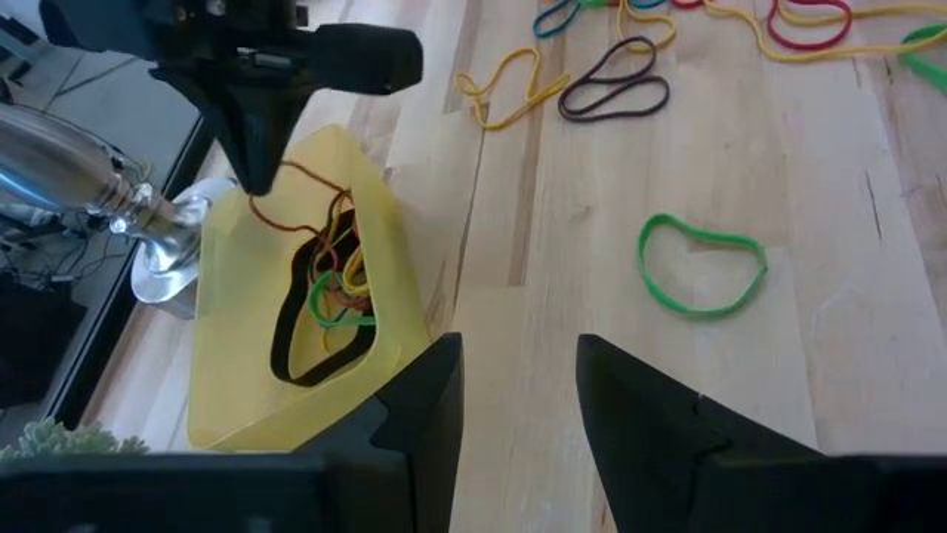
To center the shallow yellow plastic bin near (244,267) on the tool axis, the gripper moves 0.182 meters left and 0.062 meters down.
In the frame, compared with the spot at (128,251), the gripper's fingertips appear lower.
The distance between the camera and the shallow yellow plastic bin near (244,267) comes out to 0.351 meters.
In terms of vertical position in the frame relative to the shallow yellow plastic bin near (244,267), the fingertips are further down.
